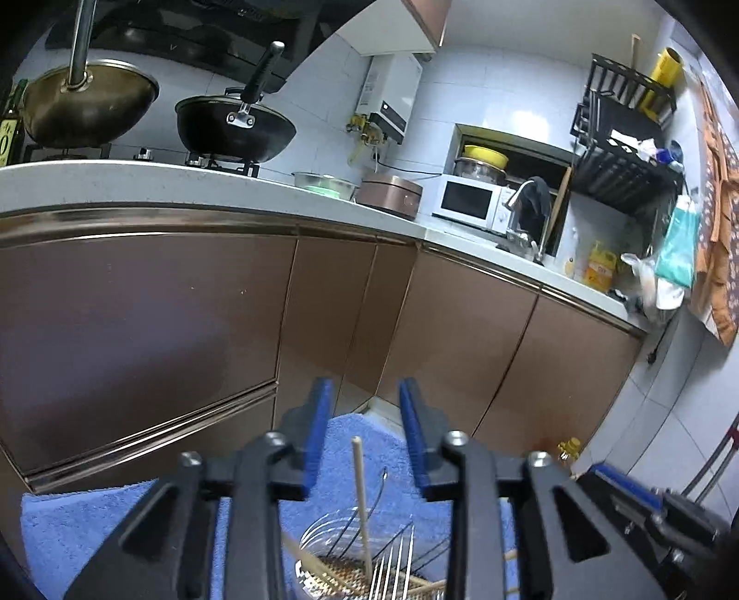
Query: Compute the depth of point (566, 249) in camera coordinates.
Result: about 1.122 metres
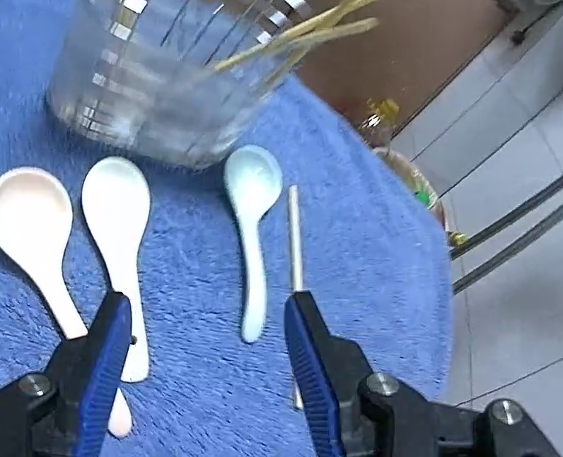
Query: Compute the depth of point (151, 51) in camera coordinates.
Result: about 0.223 metres
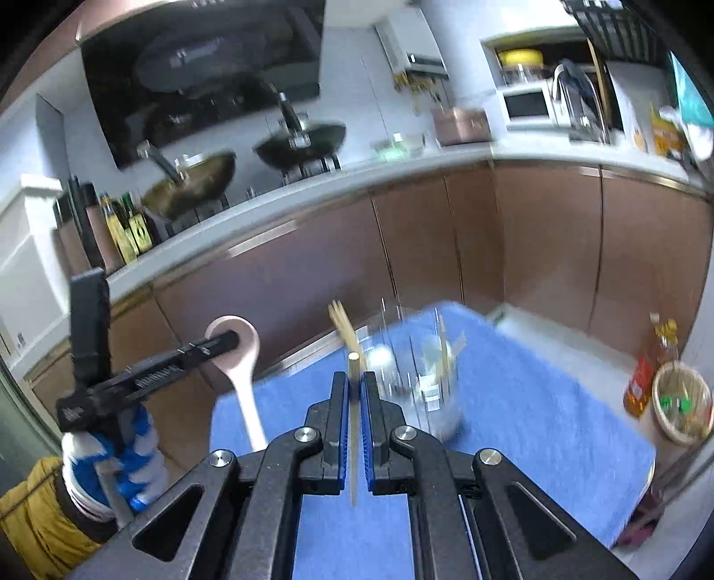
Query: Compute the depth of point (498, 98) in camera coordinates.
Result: about 1.013 metres
